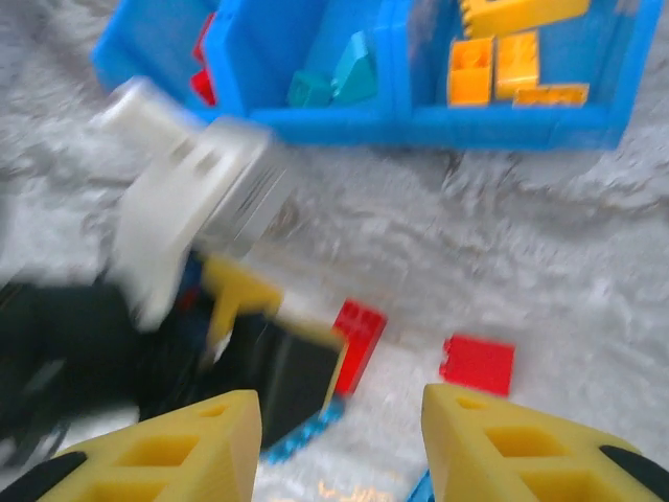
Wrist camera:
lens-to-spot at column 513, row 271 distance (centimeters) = 30
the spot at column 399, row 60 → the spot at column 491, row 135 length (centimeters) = 9
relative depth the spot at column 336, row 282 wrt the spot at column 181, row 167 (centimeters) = 19
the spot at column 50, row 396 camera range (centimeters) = 13
